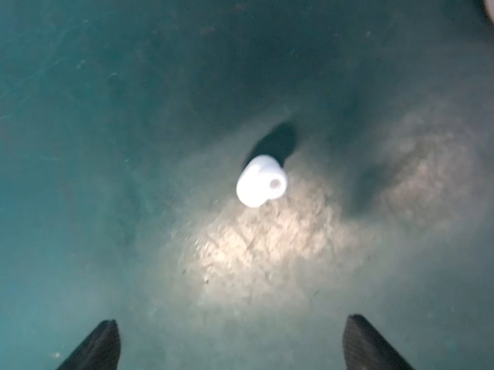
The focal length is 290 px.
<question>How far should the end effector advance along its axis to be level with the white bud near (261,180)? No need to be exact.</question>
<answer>0.04 m.</answer>
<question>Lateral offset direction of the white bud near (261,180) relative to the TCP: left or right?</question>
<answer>Right.</answer>
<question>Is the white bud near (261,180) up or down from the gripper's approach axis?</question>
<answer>Up.</answer>
